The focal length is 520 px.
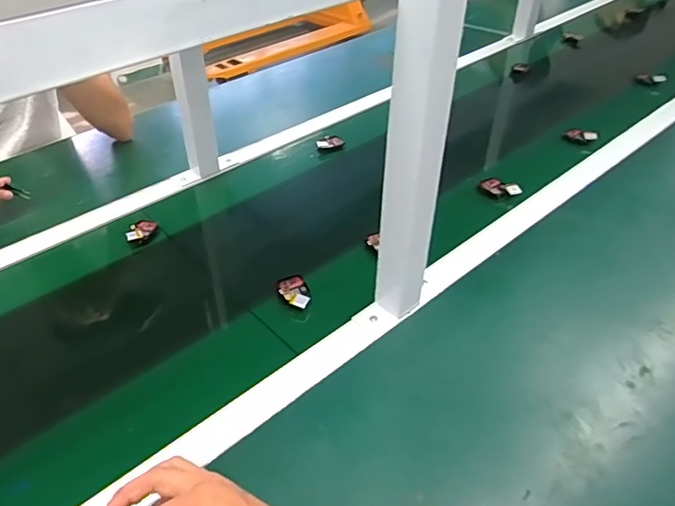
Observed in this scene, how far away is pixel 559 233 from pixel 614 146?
66.7 cm

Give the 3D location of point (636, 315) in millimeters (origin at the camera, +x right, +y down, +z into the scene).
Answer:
(335, 70, 636)

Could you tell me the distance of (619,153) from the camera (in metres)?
1.276

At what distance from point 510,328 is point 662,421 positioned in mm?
157

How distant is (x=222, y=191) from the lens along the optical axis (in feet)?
3.028

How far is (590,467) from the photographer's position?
0.493m

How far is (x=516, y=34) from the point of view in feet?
4.122

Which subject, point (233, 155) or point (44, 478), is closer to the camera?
point (44, 478)

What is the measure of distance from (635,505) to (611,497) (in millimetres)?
19

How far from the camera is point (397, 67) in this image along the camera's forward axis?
1.517ft

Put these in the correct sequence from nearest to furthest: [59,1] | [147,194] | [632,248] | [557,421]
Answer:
1. [59,1]
2. [557,421]
3. [632,248]
4. [147,194]

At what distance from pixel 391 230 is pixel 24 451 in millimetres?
440

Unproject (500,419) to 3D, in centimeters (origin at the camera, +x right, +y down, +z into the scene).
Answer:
(15.7, 16.3, 54.0)

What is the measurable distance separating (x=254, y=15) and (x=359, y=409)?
38.3 cm

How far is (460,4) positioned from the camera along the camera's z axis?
0.427 meters

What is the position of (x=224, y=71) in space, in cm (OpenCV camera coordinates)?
(-56.2, -89.7, 251.4)

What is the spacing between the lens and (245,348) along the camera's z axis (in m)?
0.613

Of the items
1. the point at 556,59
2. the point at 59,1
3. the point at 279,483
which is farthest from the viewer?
the point at 556,59

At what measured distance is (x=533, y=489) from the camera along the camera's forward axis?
1.586 ft

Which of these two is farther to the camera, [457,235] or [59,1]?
[457,235]

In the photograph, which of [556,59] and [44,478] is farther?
[556,59]

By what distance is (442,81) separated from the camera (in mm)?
457

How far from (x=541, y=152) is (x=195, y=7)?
3.937 feet
